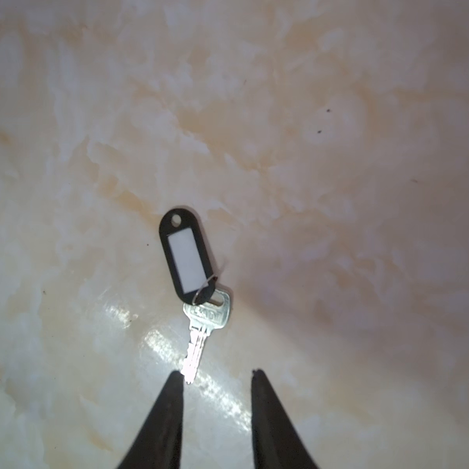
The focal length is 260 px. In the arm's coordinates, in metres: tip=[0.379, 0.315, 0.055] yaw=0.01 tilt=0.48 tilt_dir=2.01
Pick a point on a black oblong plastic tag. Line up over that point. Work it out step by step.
Black oblong plastic tag: pixel (182, 240)
Spot straight below the gripper: (230, 335)
Offset right in the image ~ -0.025 m
Offset up in the image ~ 0.047 m
Image right, in the arm's axes = (cos(yaw), sin(yaw)) = (cos(0.01), sin(0.01)) = (1.000, 0.010)
Image up, in the arm's axes = (-sin(yaw), cos(yaw)) = (-0.010, 1.000)
Move = offset right * image right + offset up * image up = -0.025 * (1.000, 0.010) + 0.047 * (-0.010, 1.000) = (-0.025, 0.047) m
New position = tip + move = (0.379, 0.315) + (-0.025, 0.047) = (0.354, 0.362) m
Distance to move = sqrt((-0.025)**2 + 0.047**2) = 0.053 m
Already lined up (within 0.02 m)? 0.053 >= 0.02, so no
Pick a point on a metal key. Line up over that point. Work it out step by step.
Metal key: pixel (208, 316)
Spot straight below the gripper: (230, 335)
Offset right in the image ~ -0.011 m
Offset up in the image ~ 0.009 m
Image right, in the arm's axes = (cos(yaw), sin(yaw)) = (cos(0.01), sin(0.01)) = (1.000, 0.010)
Image up, in the arm's axes = (-sin(yaw), cos(yaw)) = (-0.010, 1.000)
Move = offset right * image right + offset up * image up = -0.011 * (1.000, 0.010) + 0.009 * (-0.010, 1.000) = (-0.011, 0.009) m
New position = tip + move = (0.379, 0.315) + (-0.011, 0.009) = (0.368, 0.324) m
Distance to move = sqrt((-0.011)**2 + 0.009**2) = 0.014 m
Already lined up (within 0.02 m)? 0.014 < 0.02, so yes
